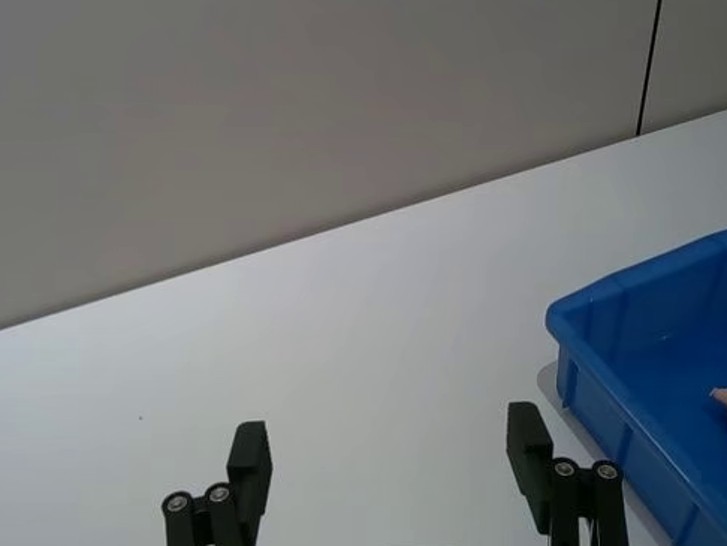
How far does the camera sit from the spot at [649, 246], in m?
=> Approx. 0.461 m
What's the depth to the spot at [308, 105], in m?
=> Approx. 0.446 m
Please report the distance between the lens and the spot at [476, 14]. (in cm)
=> Approx. 44.5 cm
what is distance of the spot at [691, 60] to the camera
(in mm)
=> Approx. 546 mm
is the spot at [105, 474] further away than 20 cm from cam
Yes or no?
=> Yes
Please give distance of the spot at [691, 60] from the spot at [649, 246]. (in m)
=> Approx. 0.220 m
